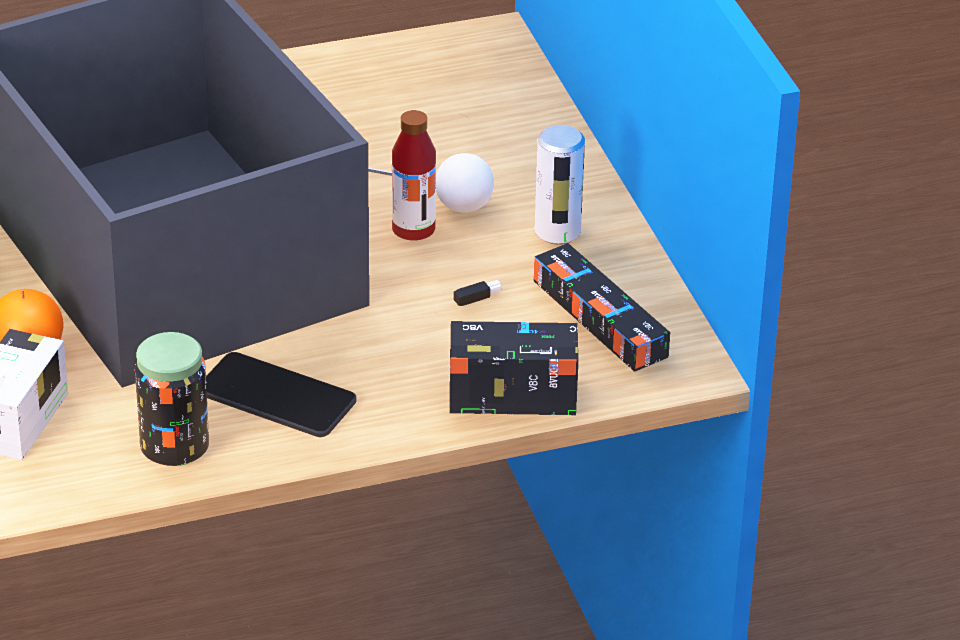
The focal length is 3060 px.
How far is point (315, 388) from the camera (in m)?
3.271
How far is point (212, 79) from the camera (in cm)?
359.2
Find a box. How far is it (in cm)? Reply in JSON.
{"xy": [513, 368], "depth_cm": 321.5}
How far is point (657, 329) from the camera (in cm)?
331.4
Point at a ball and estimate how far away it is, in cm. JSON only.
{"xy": [464, 182], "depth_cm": 349.3}
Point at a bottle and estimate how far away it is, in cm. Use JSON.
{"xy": [413, 179], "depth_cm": 344.3}
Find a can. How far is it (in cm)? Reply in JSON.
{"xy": [559, 184], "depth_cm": 343.7}
